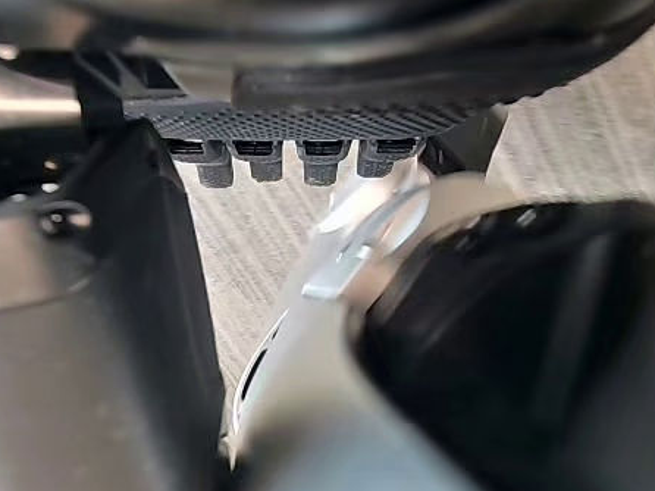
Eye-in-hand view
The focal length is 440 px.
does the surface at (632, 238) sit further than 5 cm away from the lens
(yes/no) yes
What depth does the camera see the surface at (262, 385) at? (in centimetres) It's roughly 9.6 cm from the lens.
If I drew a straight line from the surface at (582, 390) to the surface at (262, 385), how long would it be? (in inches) ~2.3 in
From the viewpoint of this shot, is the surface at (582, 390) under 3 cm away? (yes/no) no
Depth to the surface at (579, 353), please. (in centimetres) The depth is 6.7 cm.
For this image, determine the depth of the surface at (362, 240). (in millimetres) I'd say 138 mm.
